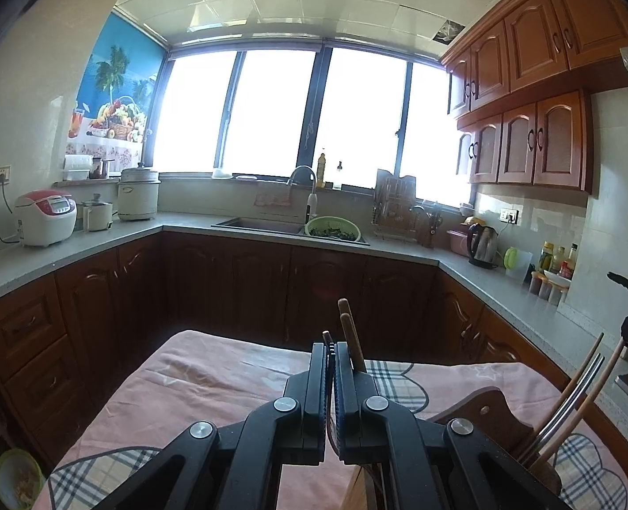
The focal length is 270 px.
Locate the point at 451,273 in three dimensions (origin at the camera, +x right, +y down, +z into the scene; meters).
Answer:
(0.592, 0.070, 1.131)

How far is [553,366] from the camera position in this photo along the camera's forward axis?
490 millimetres

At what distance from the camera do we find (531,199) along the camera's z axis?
1237mm

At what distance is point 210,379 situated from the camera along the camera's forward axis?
1.113 ft

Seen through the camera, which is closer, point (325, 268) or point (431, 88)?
point (325, 268)

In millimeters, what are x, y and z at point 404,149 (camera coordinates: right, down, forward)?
(598, -723, 1762)

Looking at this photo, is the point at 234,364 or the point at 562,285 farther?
the point at 562,285

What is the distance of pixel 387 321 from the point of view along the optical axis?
1.257 metres

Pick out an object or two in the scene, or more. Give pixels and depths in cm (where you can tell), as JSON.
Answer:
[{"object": "wooden holder", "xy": [493, 402]}, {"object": "pink cloth", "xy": [219, 376], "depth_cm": 35.4}, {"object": "metal fork", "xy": [568, 402]}, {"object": "thin dark-brown stick", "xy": [326, 335]}]

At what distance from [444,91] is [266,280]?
5.916 feet

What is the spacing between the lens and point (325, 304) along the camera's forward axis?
49.79 inches

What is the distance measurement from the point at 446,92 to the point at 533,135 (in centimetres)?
91.7

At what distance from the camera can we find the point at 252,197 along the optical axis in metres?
1.717

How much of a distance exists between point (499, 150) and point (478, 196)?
43.5 cm

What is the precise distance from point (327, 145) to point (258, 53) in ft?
3.110

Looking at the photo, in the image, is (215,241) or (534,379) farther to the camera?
(215,241)

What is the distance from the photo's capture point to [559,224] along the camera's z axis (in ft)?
3.331

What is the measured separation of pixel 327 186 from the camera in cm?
170.7
